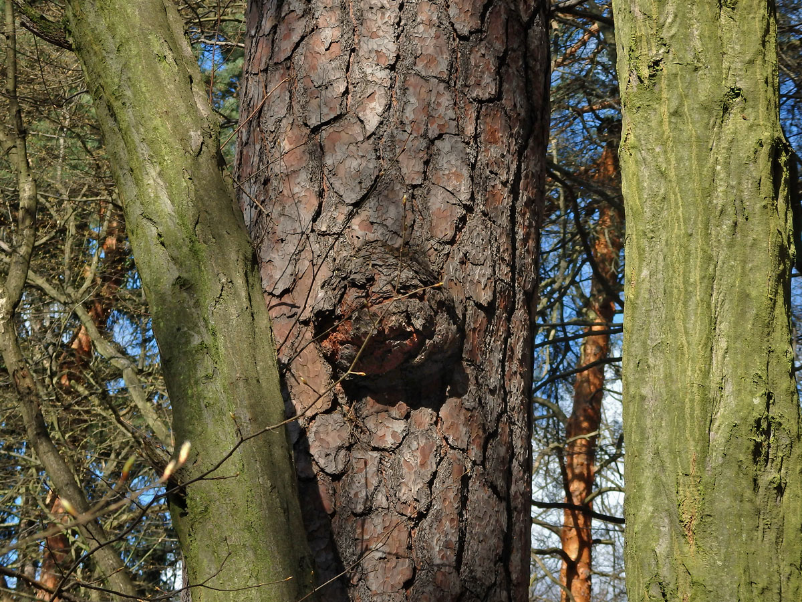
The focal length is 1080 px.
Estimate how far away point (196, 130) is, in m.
1.323
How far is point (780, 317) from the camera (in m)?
1.263
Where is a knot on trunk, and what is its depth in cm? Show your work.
Position in the image: (385, 317)
Edges: (323, 283), (454, 357)
Apparent span = √((454 − 323)² + (357 − 283)²) = 150 px
True span ≈ 19.0 cm
Distance = focal length × true span / apparent span = 1080 × 19.0 / 150 = 136.8 cm
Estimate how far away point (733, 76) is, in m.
1.294
